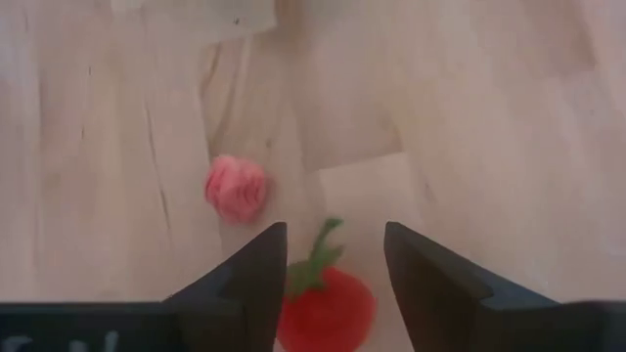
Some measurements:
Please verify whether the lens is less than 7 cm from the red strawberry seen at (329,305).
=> no
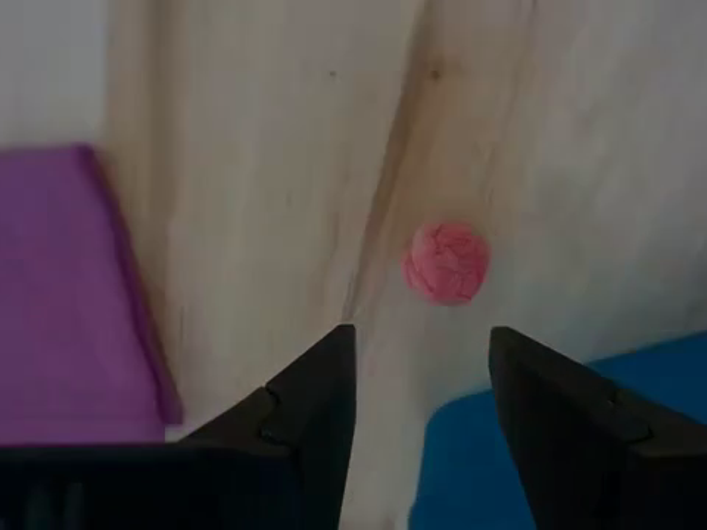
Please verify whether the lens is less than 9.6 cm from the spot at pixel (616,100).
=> no
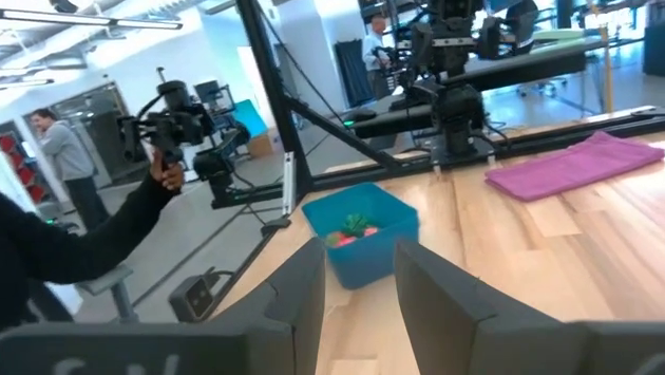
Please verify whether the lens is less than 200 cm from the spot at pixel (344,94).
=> no
